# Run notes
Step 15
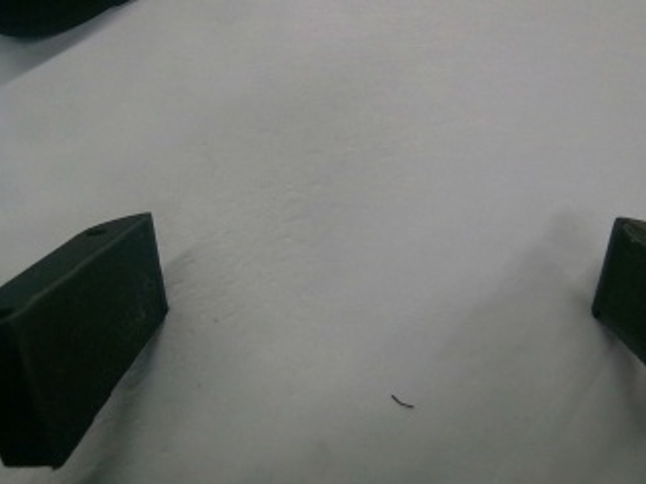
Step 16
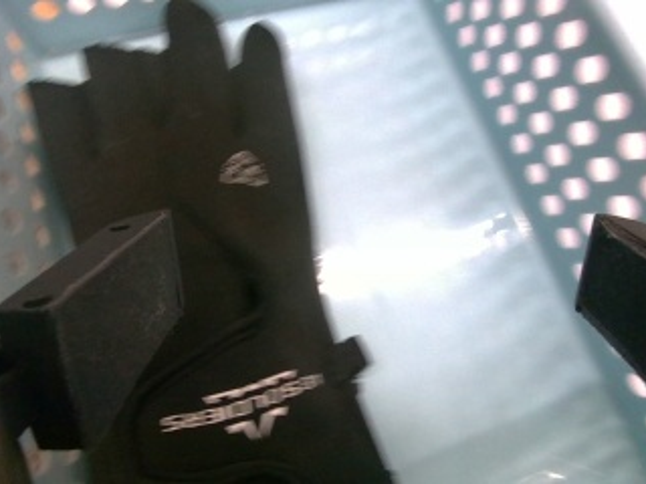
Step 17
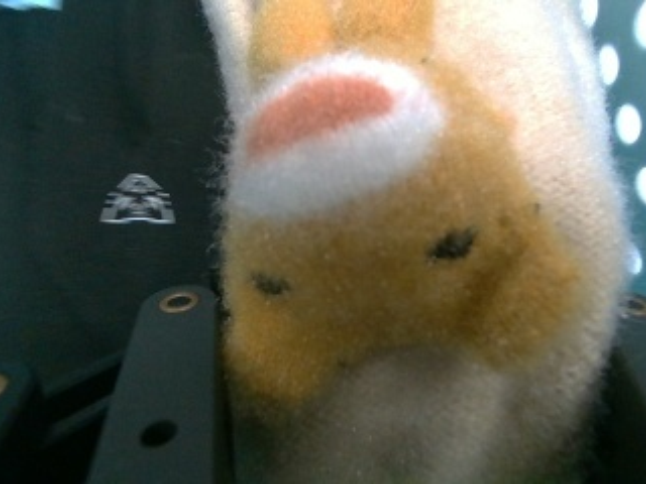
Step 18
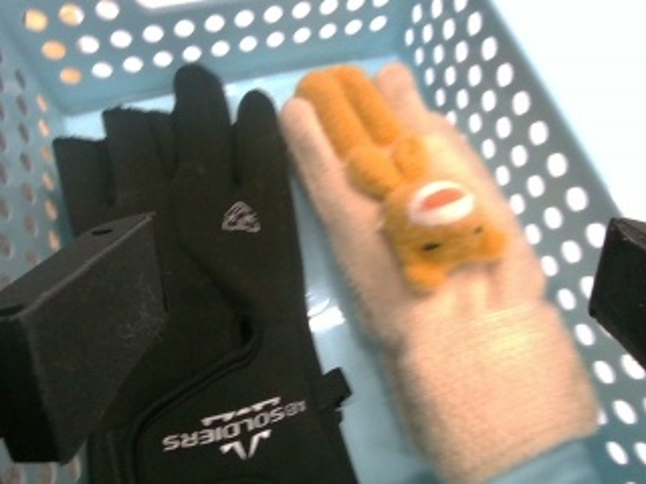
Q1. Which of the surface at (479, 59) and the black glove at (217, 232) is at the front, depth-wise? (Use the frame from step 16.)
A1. The black glove at (217, 232)

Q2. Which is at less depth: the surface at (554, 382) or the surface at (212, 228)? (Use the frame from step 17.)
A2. The surface at (554, 382)

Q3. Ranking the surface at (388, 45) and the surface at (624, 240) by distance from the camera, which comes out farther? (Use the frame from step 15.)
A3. The surface at (388, 45)

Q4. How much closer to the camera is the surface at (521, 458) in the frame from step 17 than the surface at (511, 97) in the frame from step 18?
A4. 11 cm

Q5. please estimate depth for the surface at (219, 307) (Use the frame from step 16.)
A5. Around 14 cm

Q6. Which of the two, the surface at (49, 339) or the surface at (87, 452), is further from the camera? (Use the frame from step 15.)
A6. The surface at (87, 452)

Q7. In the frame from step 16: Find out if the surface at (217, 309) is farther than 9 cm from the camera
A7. Yes

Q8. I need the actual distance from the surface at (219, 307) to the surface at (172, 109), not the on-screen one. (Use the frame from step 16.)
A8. Around 8 cm

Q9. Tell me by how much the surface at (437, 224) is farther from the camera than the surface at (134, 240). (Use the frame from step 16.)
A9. Around 11 cm

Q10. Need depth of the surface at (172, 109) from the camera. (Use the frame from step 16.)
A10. Around 16 cm

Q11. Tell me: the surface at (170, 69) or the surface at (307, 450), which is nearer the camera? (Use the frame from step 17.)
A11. The surface at (307, 450)

